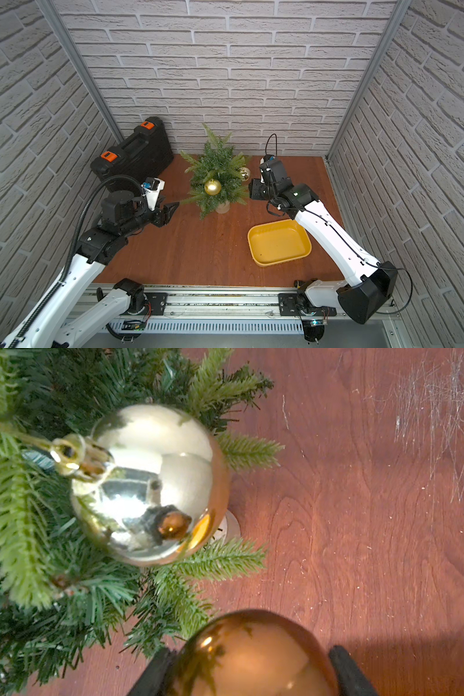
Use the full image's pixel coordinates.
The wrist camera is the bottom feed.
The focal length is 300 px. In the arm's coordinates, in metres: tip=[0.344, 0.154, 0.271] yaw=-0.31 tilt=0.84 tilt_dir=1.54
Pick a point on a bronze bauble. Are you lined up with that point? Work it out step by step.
Bronze bauble: pixel (250, 695)
Spot straight below the gripper: (255, 666)
Error right in the picture ≈ 0.009 m
Error up in the picture ≈ 0.000 m
Picture right, in the arm's axes = (cos(yaw), sin(yaw)) = (cos(-0.31), sin(-0.31)) = (0.952, -0.305)
Picture up, in the arm's axes = (-sin(yaw), cos(yaw)) = (0.305, 0.952)
Move = error right · picture right + error up · picture up = 0.009 · (0.952, -0.305) + 0.000 · (0.305, 0.952) = (0.009, -0.003) m
Goal = tip + move = (0.344, 0.154) + (0.009, -0.003) = (0.353, 0.151) m
Length of the move = √(0.009² + (-0.003)²) = 0.009 m
Lined up (within 0.02 m)? 0.009 < 0.02, so yes
